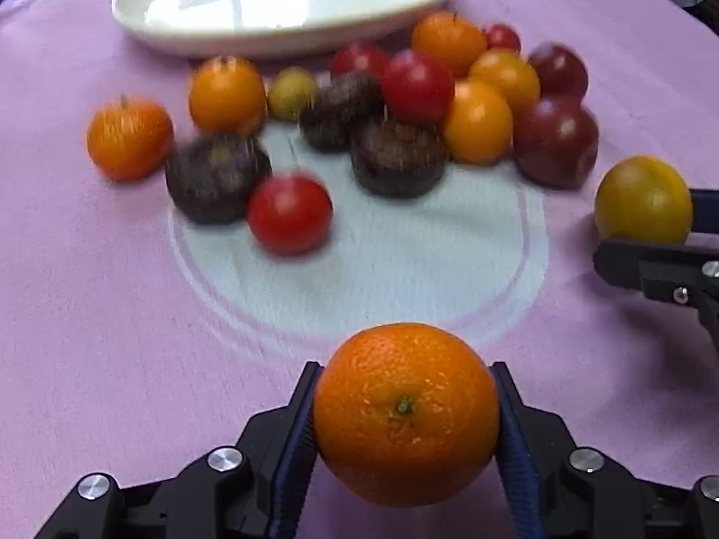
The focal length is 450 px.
Looking at the red tomato at 291,209, how wide is it? 3.1 cm
Between the dark brown fruit at 213,176 and the red tomato at 291,209, what's the distance? 3.8 cm
